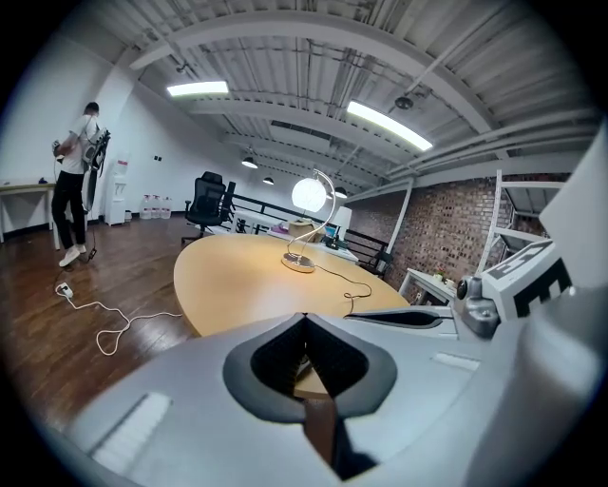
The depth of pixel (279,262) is 60 cm.
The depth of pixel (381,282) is 76 cm.
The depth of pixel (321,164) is 412 cm.
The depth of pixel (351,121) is 217 cm.
